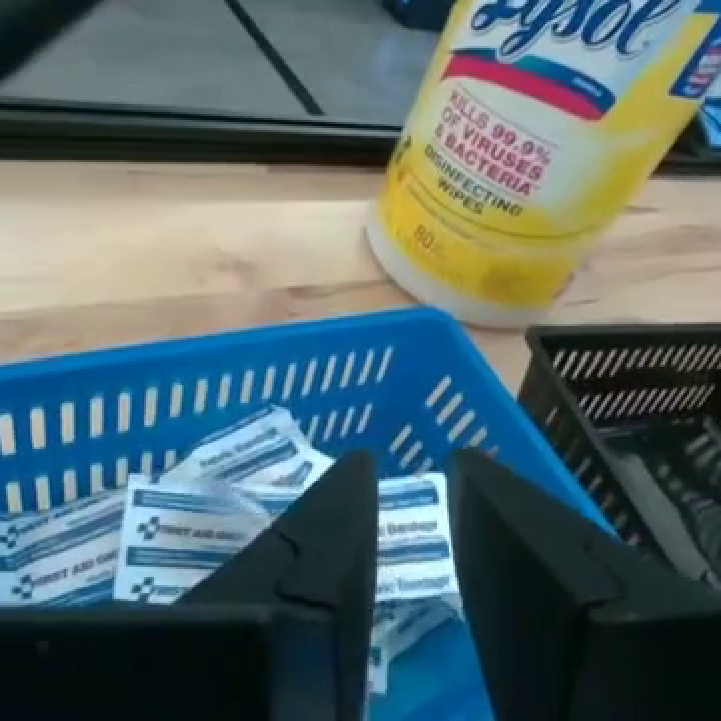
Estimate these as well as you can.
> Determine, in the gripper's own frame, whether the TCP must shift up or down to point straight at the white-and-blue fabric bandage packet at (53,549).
down
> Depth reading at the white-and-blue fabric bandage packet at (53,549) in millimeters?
167
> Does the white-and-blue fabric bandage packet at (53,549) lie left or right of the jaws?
left
